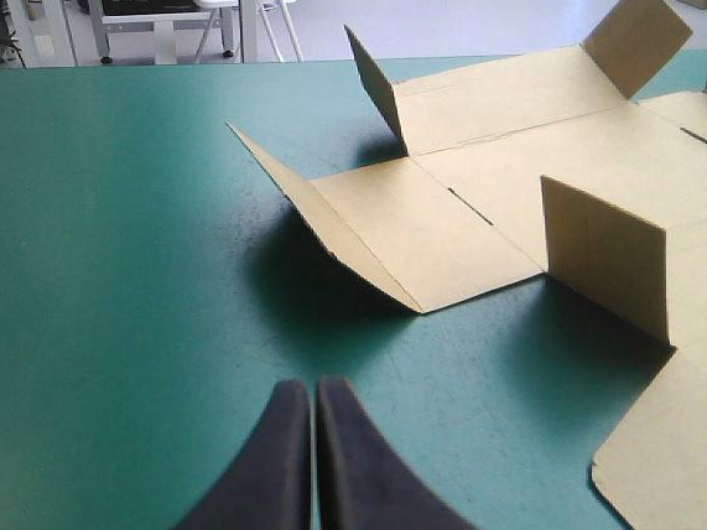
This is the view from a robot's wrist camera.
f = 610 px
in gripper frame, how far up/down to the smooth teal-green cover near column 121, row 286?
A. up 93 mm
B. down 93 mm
B
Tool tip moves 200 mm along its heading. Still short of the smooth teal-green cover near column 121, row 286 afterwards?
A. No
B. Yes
B
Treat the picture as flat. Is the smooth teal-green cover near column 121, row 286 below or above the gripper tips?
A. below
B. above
B
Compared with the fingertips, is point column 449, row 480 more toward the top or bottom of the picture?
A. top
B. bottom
B
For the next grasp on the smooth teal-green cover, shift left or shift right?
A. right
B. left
B
